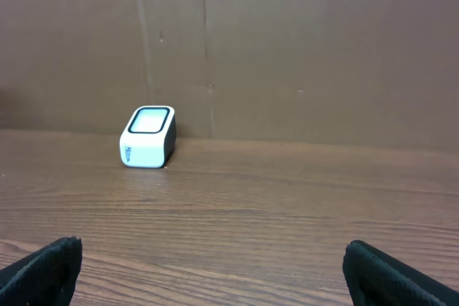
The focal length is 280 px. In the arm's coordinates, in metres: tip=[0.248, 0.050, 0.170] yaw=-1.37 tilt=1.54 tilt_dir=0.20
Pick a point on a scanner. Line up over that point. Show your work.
Scanner: pixel (150, 137)
Going straight down, the gripper lands: below the picture
Gap right in the picture: about -0.126 m
Gap up in the picture: about 0.400 m
Picture right, in the arm's axes = (cos(yaw), sin(yaw)) = (cos(-1.37), sin(-1.37)) = (0.199, -0.980)
Picture up, in the arm's axes = (-sin(yaw), cos(yaw)) = (0.980, 0.199)
Move = gap right * picture right + gap up * picture up = -0.126 * (0.199, -0.980) + 0.400 * (0.980, 0.199) = (0.367, 0.203) m
Target = tip + move = (0.248, 0.050) + (0.367, 0.203) = (0.615, 0.253) m
Length of the move = sqrt(0.367^2 + 0.203^2) = 0.419 m
Lined up to begin with (within 0.02 m)? 0.419 >= 0.02, so no
